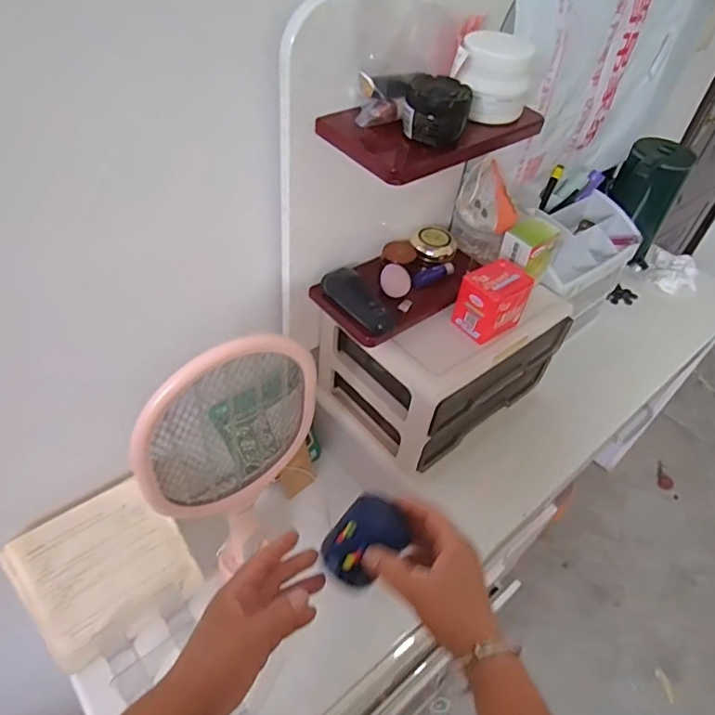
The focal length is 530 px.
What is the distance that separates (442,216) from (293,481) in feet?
1.717

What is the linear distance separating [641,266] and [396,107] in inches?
35.28

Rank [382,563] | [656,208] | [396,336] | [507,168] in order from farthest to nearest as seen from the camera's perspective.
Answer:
[656,208], [507,168], [396,336], [382,563]

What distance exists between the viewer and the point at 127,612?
2.439 feet

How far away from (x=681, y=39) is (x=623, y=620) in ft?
4.536

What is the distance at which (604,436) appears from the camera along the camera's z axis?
886mm

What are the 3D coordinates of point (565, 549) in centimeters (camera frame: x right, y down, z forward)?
(60.4, 55.5, 153.4)

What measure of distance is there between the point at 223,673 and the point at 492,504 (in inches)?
21.40

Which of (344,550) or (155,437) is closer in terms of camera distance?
(344,550)

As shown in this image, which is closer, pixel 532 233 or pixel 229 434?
pixel 532 233

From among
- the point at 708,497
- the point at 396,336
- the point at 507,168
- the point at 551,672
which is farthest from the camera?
the point at 708,497

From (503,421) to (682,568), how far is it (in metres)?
1.104

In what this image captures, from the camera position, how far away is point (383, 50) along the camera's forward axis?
0.571 m

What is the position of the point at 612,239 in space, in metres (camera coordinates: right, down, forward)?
(0.473, -0.220, 0.983)

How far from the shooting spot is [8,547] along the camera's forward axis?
0.675 metres

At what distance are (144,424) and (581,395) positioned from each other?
76.0 cm

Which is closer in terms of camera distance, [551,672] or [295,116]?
[295,116]

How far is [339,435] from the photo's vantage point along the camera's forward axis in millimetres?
1028

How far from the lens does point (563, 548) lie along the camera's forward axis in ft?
5.029

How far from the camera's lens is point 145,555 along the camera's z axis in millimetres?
760

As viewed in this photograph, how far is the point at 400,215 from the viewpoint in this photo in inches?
33.05

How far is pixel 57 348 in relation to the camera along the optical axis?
0.639 metres

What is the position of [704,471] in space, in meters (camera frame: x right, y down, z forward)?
(1.125, 0.369, 1.717)
